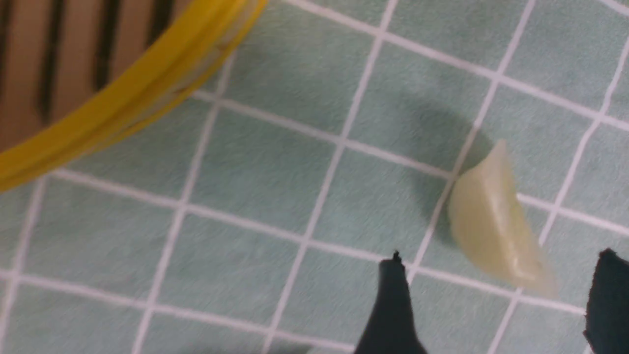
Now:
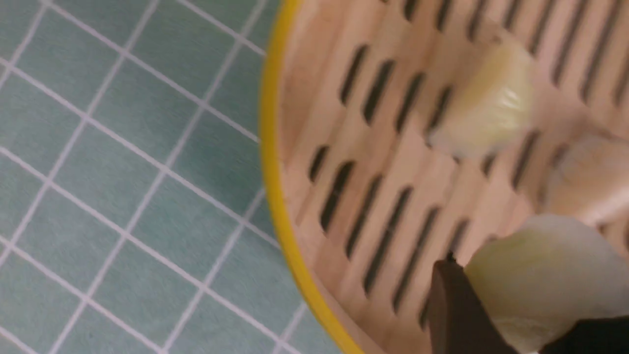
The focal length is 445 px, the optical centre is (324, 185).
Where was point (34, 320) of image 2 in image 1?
out of view
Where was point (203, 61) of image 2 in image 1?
out of view
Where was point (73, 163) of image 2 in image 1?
out of view
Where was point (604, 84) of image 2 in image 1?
out of view
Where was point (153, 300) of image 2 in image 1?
out of view
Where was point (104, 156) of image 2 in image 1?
out of view
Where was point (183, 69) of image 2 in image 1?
out of view
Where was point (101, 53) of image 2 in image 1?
out of view
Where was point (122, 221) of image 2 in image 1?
out of view
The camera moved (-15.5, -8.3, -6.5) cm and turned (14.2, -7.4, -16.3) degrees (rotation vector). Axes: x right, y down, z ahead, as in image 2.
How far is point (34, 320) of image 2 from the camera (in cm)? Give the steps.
In image 1: out of view, so can't triangulate
Depth ≈ 24.4 cm
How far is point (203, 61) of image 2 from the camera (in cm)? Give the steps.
In image 1: out of view, so can't triangulate
Depth ≈ 24.2 cm
